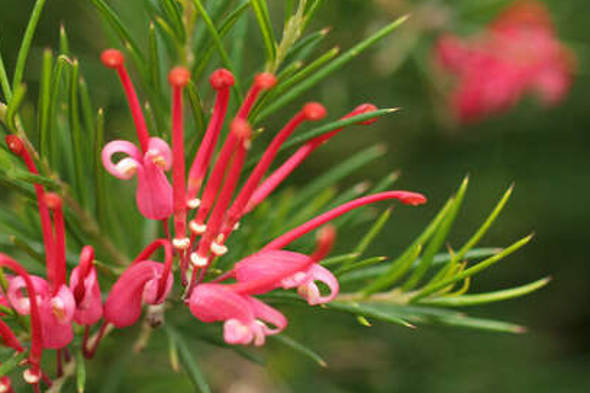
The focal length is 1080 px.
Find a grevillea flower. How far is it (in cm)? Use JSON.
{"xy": [277, 276], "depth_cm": 11.4}
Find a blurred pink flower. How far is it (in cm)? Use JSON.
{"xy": [506, 63], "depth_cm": 21.7}
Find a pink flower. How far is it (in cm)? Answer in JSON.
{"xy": [141, 155], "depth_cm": 12.2}
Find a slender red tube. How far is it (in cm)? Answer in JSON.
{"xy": [179, 157], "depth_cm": 12.0}
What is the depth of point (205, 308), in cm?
11.9
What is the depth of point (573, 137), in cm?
25.6
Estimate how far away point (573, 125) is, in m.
0.255
